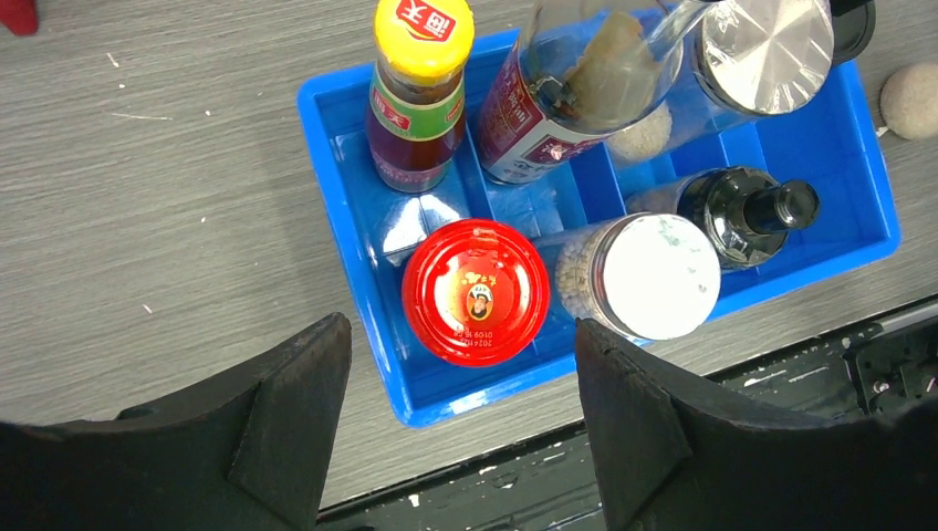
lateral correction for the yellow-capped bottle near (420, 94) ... Left.
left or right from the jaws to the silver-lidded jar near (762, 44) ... Right.
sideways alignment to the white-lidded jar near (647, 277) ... 8.0cm right.
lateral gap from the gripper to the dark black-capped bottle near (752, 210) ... 14.8cm right.
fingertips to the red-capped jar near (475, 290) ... 6.1cm.
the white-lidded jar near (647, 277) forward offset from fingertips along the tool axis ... 4.8cm.
